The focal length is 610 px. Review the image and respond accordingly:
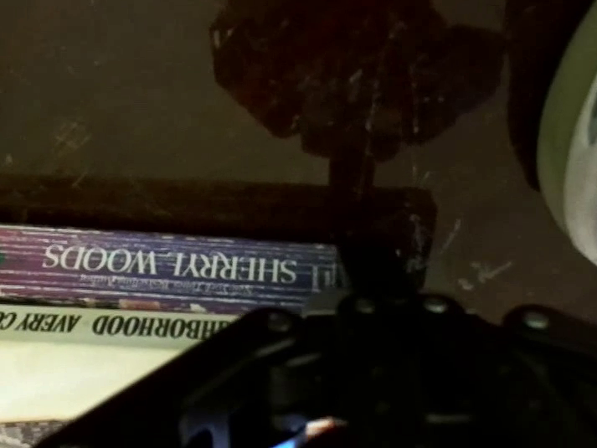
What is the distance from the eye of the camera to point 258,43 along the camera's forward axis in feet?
0.52

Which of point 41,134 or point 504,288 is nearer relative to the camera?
point 41,134

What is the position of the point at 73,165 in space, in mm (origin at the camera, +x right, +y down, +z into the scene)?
(-67, -18, 179)

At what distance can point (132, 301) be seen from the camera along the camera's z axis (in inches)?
6.72

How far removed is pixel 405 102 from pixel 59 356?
116 mm

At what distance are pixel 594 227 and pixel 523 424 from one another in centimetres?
7.6

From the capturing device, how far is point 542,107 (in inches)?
6.65

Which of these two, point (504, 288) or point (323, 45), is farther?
point (504, 288)

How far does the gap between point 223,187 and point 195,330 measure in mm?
44

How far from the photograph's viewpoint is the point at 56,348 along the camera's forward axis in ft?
0.53

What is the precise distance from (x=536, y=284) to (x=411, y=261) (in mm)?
41

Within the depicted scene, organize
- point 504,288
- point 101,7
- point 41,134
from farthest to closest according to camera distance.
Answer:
1. point 504,288
2. point 41,134
3. point 101,7

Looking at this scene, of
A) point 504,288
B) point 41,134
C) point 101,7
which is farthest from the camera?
point 504,288

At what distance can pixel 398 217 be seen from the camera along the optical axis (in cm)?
18.9

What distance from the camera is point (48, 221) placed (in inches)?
7.50

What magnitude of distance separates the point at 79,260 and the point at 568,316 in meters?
0.13

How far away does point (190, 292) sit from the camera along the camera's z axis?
0.568 feet

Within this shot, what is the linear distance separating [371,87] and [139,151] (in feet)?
0.23

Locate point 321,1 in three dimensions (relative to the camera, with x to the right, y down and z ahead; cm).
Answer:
(0.5, -5.6, 15.2)

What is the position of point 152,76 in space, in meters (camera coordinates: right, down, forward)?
(-0.040, -0.040, 0.164)

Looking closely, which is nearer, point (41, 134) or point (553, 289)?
point (41, 134)

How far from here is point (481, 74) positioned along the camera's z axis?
163mm

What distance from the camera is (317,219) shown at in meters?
0.19
